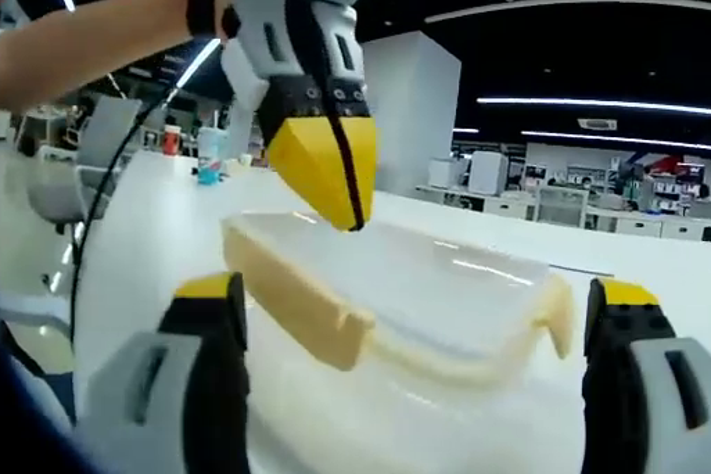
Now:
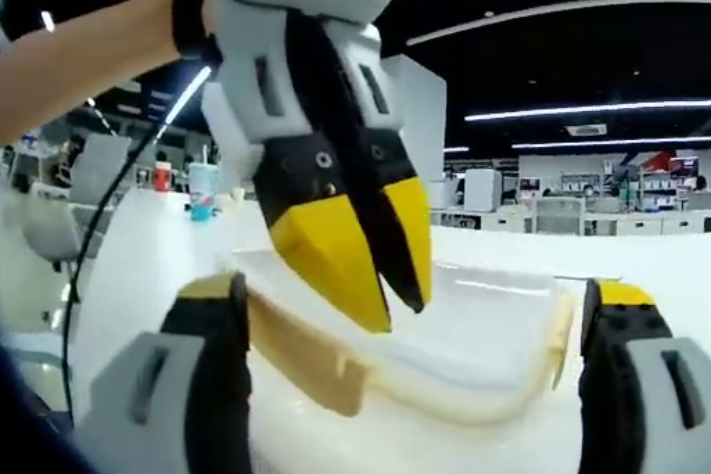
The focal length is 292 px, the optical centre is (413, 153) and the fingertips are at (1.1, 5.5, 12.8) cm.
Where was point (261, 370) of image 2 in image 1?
[261, 325]
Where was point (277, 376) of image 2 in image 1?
[277, 329]
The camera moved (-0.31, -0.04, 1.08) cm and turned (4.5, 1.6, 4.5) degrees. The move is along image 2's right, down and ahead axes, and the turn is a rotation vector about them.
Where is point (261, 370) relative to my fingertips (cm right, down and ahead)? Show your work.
Same point in image 1: (261, 325)
Lens distortion: too large to triangulate
Estimated depth ≈ 13.4 cm
Right of the camera ≈ -10.2 cm
Down from the camera ≈ 14.5 cm
From the fingertips = (right, down, depth) - fingertips = (-10.2, 14.5, 13.4) - (1.1, 5.5, 12.8) = (-11.3, 9.0, 0.6) cm
Between the fingers? no
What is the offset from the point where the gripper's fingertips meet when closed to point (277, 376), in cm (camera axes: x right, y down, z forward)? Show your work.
Same point in image 1: (277, 329)
Lens distortion: too large to triangulate
Estimated depth ≈ 13.3 cm
Right of the camera ≈ -8.9 cm
Down from the camera ≈ 14.5 cm
From the fingertips = (right, down, depth) - fingertips = (-8.9, 14.5, 13.3) - (1.1, 5.5, 12.8) = (-10.0, 9.0, 0.5) cm
Between the fingers? no
